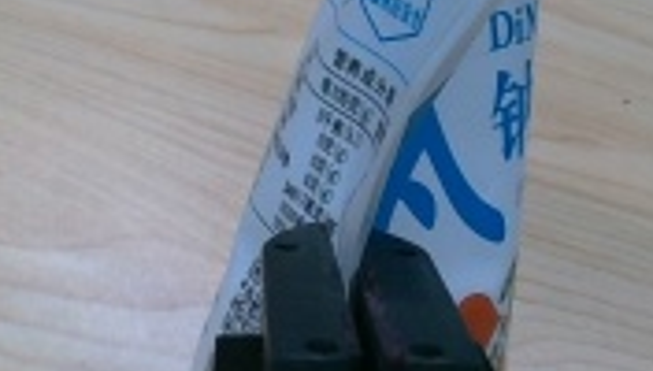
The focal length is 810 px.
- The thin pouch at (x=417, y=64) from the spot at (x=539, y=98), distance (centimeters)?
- 18.5 centimeters
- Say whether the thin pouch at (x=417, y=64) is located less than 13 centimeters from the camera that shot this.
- yes
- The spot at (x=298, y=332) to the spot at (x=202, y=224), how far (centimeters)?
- 15.6 centimeters
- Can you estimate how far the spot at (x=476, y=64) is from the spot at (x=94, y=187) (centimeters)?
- 16.1 centimeters
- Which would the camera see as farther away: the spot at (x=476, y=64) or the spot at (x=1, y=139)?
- the spot at (x=1, y=139)
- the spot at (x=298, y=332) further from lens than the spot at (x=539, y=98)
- no
